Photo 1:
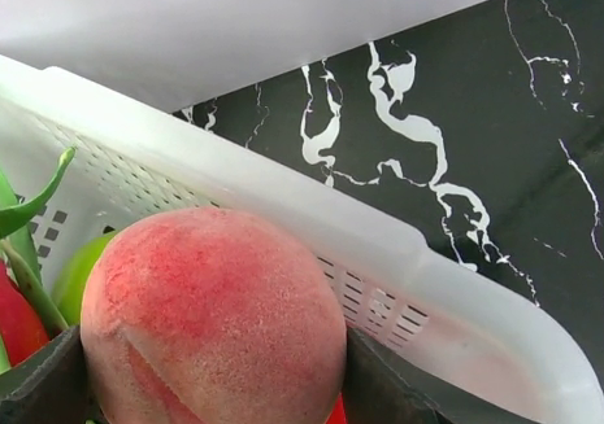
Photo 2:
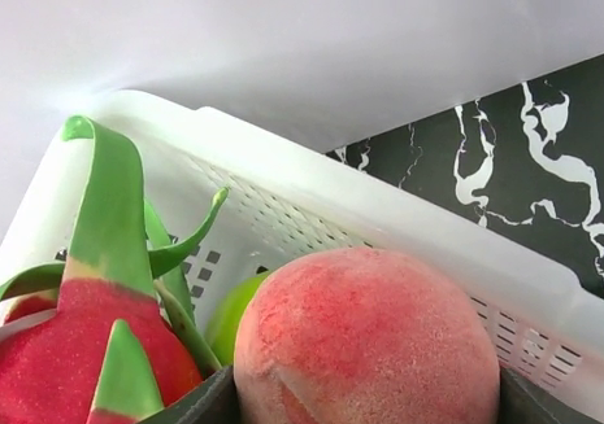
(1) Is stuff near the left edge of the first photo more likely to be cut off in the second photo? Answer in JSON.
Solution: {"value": "no"}
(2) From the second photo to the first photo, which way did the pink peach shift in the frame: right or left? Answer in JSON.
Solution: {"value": "left"}
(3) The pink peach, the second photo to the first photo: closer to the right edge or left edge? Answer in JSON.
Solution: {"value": "left edge"}
